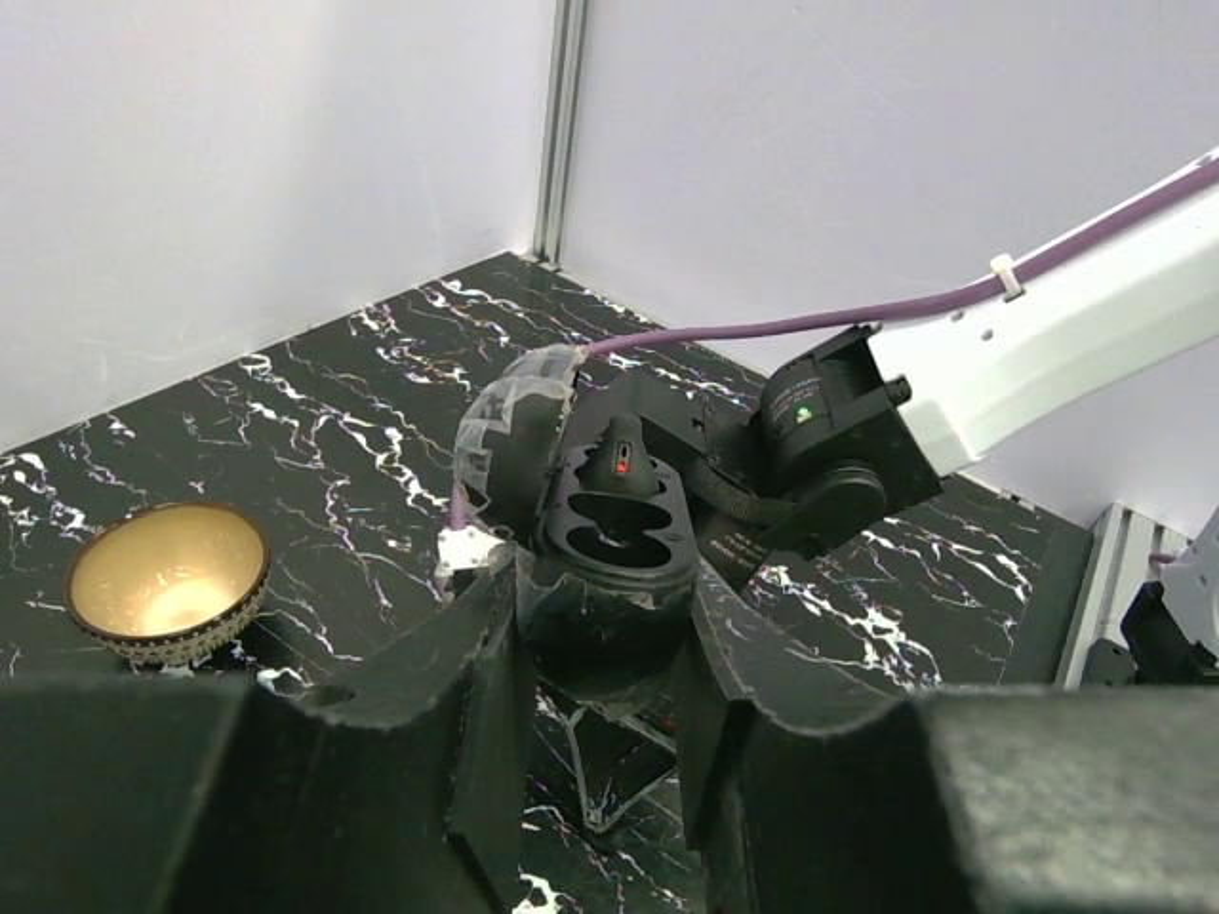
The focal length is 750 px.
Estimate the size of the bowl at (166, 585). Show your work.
True span ≈ 11.2 cm
Opposite edges: (67, 582), (263, 582)
Apparent span = 263 − 67 = 196 px
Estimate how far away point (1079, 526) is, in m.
0.768
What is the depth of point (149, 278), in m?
0.605
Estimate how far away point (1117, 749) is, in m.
0.033
